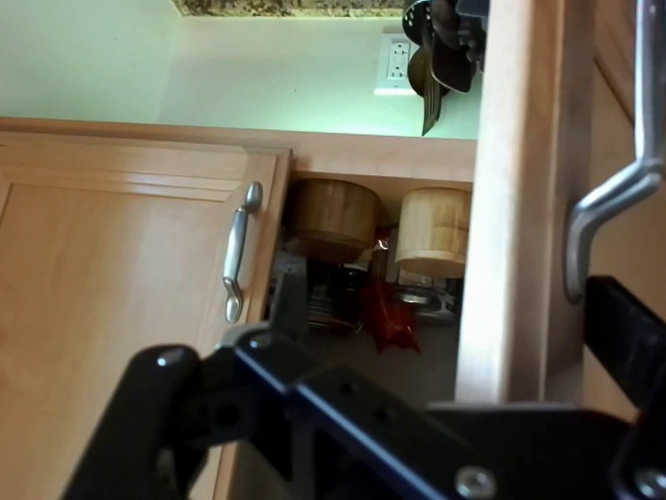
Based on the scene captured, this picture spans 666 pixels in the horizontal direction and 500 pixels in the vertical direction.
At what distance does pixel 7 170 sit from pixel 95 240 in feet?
0.480

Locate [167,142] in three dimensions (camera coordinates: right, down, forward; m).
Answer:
(-0.163, -0.107, 0.509)

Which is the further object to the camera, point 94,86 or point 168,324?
point 94,86

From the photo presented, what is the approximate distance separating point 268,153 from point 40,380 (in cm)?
29.9

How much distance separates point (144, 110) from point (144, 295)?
530mm

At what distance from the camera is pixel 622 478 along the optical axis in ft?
0.228

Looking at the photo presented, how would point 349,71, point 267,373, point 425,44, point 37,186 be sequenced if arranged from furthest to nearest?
point 349,71
point 425,44
point 37,186
point 267,373

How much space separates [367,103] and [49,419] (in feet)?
2.074

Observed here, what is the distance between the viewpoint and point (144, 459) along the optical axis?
8.2cm

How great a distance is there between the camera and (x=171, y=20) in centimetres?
93.6

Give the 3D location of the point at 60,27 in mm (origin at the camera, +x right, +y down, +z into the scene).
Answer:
(-367, -300, 701)

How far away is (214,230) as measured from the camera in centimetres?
47.2

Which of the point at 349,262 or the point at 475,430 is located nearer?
the point at 475,430

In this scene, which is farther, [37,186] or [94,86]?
[94,86]

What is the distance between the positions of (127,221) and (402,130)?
1.558ft

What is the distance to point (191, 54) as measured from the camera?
953 millimetres

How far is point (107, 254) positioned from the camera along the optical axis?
19.61 inches

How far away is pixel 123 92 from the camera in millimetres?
840

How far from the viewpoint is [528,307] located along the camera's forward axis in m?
0.133

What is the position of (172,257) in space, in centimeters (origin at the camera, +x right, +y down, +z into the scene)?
(-14.9, 0.7, 47.8)

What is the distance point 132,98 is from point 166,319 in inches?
21.39

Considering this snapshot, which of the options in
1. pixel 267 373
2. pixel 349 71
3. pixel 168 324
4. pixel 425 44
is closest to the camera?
pixel 267 373

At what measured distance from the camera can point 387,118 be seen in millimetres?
832
